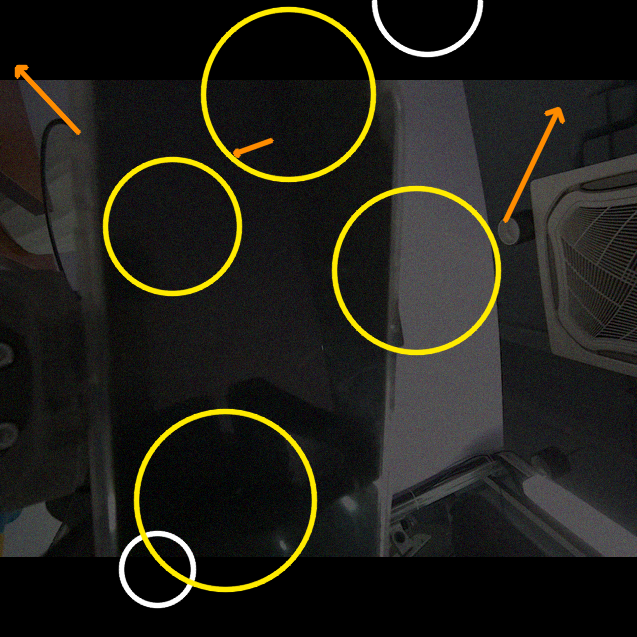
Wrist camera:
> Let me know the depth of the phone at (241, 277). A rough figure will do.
Looks like 0.08 metres.
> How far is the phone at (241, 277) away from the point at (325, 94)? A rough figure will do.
Approximately 0.04 metres.
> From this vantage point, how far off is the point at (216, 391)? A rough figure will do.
I'd estimate 0.08 metres.
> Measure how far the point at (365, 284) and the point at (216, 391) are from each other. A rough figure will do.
The distance is about 0.04 metres.
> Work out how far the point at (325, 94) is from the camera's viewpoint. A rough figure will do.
It's about 0.08 metres away.
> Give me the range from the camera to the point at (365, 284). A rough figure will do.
About 0.09 metres.
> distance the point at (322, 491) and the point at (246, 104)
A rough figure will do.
My estimate is 0.09 metres.
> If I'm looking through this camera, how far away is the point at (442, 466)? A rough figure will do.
0.75 metres, roughly.
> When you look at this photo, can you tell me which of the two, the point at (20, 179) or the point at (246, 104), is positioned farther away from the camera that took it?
the point at (20, 179)
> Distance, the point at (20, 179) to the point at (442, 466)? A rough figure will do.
It's about 0.79 metres.
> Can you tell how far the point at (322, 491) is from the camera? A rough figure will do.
It's 0.09 metres away.
